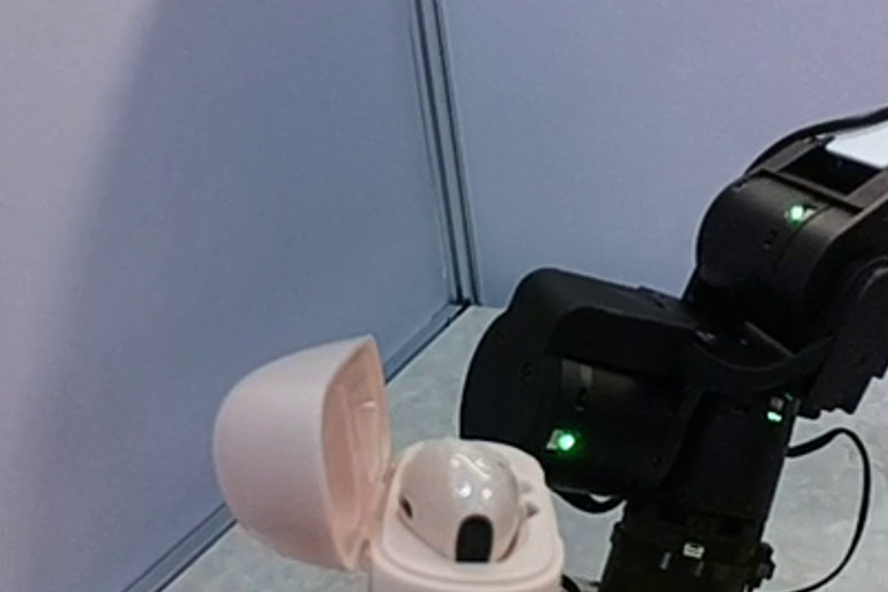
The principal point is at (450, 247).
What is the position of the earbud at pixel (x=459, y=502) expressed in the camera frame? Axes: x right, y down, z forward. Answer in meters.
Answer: 0.001, 0.025, 0.072
